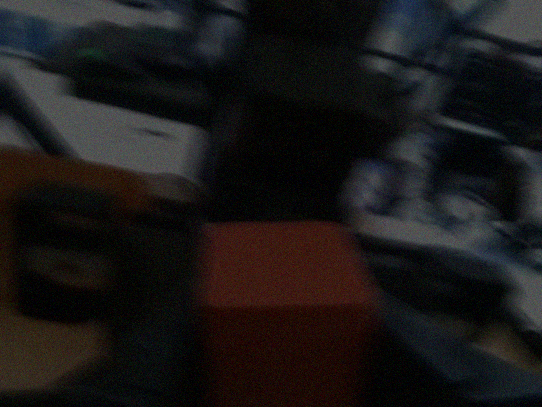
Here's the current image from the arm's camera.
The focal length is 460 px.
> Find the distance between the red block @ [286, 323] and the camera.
~7.7 centimeters
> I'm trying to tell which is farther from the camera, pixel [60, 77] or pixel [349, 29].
pixel [60, 77]
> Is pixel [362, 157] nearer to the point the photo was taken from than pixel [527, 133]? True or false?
true
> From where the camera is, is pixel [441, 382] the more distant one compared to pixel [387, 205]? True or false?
false
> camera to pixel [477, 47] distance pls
~209.4 centimeters
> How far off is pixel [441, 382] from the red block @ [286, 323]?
~2.5 centimeters
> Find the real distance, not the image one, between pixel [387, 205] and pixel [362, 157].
~259.7 centimeters
